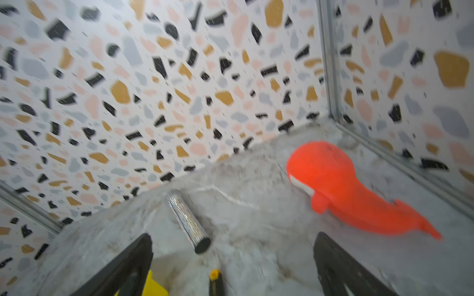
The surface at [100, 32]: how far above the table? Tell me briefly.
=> Measured up from the table, the surface at [100, 32] is at 45.8 cm.
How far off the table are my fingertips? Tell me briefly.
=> The tool tip's height over the table is 23.3 cm.
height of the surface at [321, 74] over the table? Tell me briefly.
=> Relative to the table, the height of the surface at [321, 74] is 12.1 cm.
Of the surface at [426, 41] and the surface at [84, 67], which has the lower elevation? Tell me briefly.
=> The one that's lower is the surface at [426, 41].
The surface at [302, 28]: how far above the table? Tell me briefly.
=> Measured up from the table, the surface at [302, 28] is at 26.1 cm.
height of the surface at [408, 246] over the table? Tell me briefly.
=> The surface at [408, 246] is 0.0 cm above the table.
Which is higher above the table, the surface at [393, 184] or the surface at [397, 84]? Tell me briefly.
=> Of the surface at [393, 184] and the surface at [397, 84], the surface at [397, 84] is higher.
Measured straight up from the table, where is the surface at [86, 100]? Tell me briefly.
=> The surface at [86, 100] is 34.3 cm above the table.
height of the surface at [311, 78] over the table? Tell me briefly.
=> Relative to the table, the height of the surface at [311, 78] is 12.2 cm.
